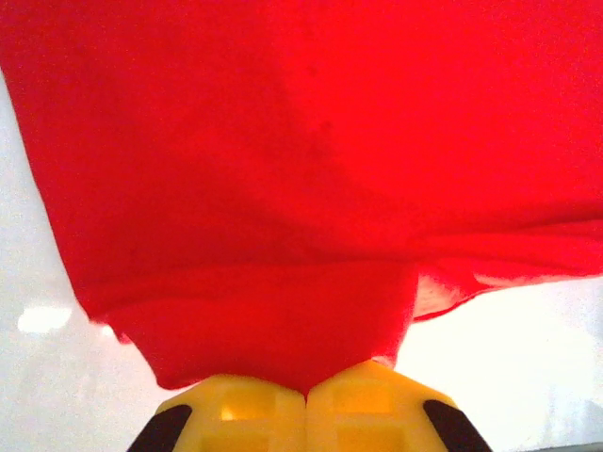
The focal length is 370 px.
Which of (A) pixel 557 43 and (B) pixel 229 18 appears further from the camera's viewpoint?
(A) pixel 557 43

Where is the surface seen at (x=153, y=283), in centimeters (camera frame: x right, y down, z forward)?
(-7.9, 3.1, 19.5)

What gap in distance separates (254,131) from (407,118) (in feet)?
0.320

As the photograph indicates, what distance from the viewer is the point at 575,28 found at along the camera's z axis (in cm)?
25.5

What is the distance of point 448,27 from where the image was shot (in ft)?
0.751

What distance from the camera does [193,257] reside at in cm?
20.1

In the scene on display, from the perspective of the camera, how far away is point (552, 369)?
36.5 centimetres

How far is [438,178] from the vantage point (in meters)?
0.240

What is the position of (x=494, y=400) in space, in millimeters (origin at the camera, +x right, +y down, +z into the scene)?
(178, 163, 341)

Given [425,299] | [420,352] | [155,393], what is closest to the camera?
[155,393]

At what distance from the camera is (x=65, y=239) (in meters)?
0.182

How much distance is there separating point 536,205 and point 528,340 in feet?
0.496

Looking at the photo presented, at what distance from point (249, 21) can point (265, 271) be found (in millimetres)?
134

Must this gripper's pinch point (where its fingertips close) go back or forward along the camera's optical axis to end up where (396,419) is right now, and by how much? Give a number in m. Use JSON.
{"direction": "back", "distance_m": 0.033}

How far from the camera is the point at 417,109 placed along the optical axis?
23.3 centimetres

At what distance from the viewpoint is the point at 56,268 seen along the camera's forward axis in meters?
0.184

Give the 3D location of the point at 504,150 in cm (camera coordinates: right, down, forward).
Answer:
(14.0, -5.2, 25.4)

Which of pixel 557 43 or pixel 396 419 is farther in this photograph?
pixel 557 43

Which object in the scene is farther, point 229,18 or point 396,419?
point 229,18

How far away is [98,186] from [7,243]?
49mm

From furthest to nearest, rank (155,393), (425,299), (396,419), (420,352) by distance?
(420,352)
(425,299)
(155,393)
(396,419)

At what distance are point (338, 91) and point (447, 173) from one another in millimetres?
90

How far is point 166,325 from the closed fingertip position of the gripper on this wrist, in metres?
0.119

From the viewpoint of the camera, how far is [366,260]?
228 millimetres

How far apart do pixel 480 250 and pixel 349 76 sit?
0.145m

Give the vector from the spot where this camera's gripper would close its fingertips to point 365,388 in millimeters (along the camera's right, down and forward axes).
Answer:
(11, -3, -22)

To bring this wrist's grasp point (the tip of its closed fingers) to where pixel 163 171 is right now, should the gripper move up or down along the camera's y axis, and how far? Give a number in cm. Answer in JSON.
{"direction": "up", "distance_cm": 6.3}
